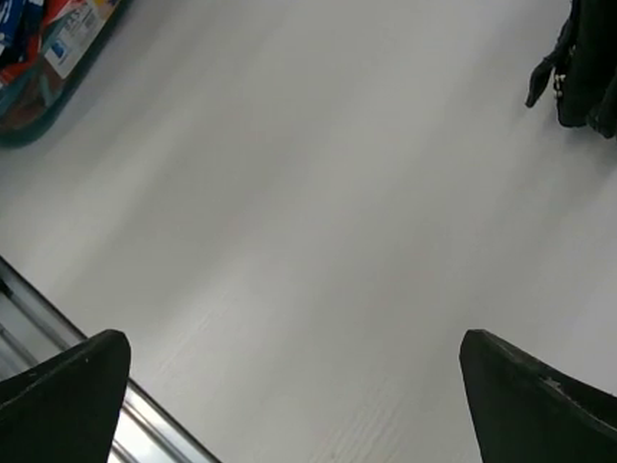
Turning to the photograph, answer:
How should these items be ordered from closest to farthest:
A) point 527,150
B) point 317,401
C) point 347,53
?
point 317,401
point 527,150
point 347,53

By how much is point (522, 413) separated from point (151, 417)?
1.350ft

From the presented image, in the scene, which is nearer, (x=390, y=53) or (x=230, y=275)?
(x=230, y=275)

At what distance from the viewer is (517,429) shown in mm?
111

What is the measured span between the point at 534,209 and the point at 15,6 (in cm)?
47.7

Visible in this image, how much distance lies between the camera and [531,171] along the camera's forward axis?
46.1 cm

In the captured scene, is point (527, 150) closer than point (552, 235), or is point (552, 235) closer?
point (552, 235)

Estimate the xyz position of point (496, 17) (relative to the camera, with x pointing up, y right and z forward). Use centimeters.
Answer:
(19.7, 17.4, 52.9)

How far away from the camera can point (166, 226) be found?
0.532 m

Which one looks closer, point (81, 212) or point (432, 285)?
point (432, 285)

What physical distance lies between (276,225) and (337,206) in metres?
0.056

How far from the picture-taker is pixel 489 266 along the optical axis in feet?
1.443

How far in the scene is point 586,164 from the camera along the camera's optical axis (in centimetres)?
45.2

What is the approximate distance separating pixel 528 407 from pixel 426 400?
32.3 cm

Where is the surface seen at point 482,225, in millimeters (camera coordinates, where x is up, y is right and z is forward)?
(5, 140, 454)

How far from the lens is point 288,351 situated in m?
0.454

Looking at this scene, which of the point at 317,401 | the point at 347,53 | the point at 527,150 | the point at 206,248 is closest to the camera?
the point at 317,401

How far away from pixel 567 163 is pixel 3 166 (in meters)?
0.568

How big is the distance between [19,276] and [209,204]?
0.210 meters

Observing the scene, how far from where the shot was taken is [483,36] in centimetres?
52.5

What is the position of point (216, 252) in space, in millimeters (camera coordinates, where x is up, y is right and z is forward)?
(-19, -83, 507)

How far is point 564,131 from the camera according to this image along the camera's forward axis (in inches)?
18.43

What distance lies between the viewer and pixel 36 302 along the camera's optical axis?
535 mm
